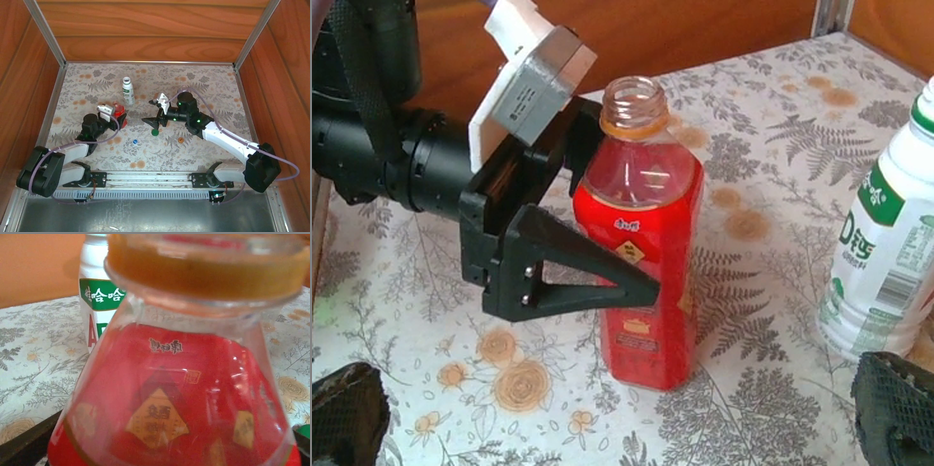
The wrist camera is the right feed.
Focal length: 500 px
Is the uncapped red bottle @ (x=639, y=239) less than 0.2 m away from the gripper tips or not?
yes
